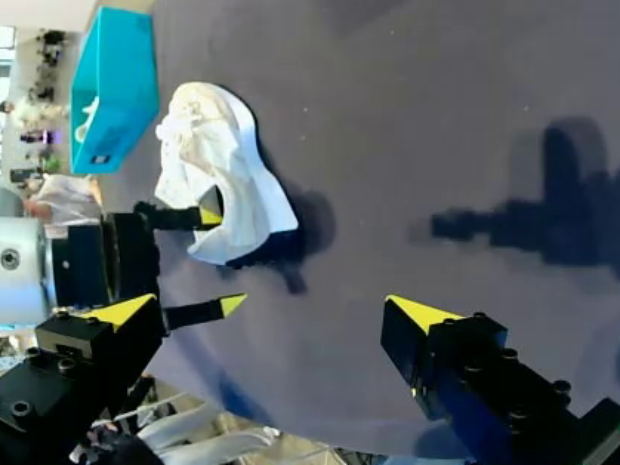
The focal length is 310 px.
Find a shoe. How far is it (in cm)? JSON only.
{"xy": [218, 169], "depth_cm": 34.3}
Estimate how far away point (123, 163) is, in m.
0.799
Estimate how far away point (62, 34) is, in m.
5.812
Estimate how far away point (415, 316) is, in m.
0.085
